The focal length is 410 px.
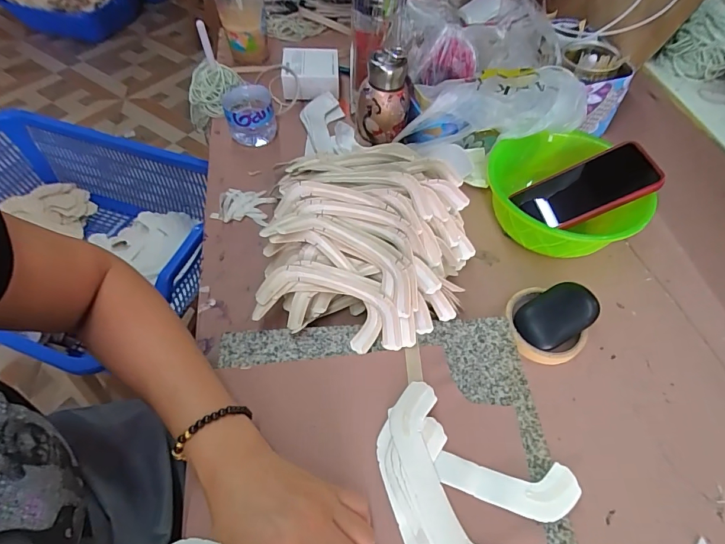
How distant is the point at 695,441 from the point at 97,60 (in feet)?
9.464

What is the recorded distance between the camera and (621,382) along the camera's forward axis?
0.421 metres

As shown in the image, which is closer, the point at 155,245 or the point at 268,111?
the point at 268,111

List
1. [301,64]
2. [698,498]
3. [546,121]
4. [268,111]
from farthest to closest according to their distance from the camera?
[301,64] → [268,111] → [546,121] → [698,498]

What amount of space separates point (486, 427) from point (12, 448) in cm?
32.8

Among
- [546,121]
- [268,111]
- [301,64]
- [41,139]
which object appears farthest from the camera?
[41,139]

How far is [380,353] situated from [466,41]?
0.474 m

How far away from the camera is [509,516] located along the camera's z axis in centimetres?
32.1

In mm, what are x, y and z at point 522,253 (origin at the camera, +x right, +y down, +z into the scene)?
(205, -23, 519)

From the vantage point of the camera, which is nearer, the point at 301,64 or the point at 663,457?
the point at 663,457

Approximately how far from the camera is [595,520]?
13.50 inches

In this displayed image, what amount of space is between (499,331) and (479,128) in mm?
276

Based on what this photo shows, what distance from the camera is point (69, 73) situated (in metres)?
2.080

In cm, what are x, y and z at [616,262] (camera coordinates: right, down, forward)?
(32.2, -1.1, 51.1)

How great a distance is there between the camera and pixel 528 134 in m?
0.515

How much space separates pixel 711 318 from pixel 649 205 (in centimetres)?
14.9

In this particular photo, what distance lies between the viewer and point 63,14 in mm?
2168

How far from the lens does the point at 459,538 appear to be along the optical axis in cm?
31.0

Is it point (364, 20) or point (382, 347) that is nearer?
point (382, 347)

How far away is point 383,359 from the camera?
40.2 centimetres

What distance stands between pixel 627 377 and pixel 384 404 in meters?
0.265

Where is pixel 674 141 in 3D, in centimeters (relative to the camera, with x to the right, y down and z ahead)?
(42.1, -17.4, 54.7)

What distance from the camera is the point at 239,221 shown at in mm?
545
